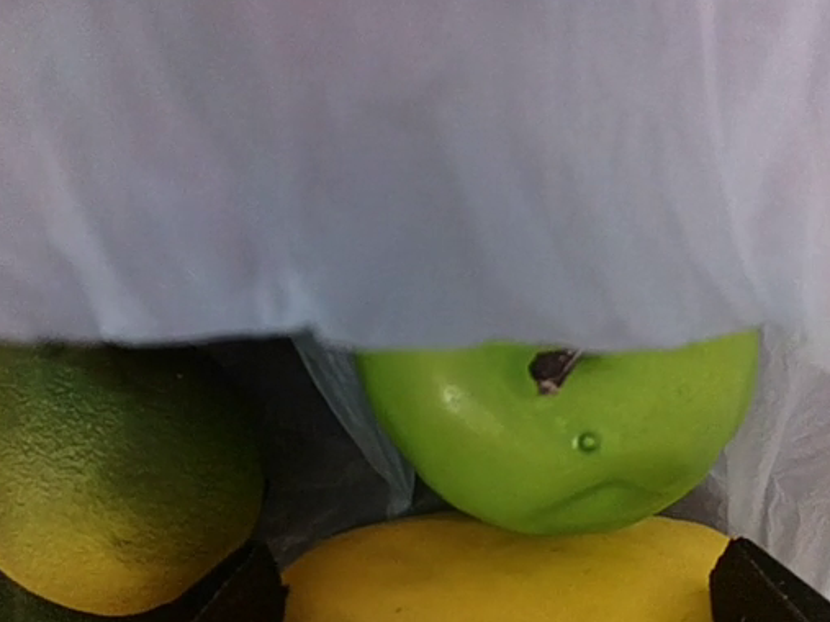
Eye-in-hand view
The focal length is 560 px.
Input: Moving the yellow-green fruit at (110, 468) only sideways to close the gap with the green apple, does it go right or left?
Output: right
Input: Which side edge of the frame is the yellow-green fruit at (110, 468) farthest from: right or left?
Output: right
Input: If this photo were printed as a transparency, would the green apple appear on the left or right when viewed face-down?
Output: left
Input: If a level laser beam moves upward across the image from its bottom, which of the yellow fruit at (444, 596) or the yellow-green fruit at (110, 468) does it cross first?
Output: the yellow fruit
